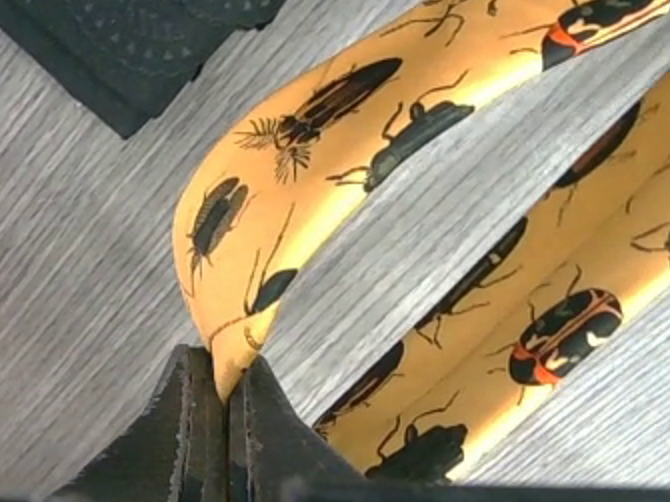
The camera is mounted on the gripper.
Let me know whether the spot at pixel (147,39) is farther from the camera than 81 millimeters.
yes
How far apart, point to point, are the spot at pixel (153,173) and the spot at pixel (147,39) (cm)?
3.7 centimeters
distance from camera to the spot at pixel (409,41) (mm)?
126 millimeters
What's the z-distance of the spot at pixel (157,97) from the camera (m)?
0.156 meters
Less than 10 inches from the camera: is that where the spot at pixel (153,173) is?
yes
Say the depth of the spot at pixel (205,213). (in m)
0.129 meters
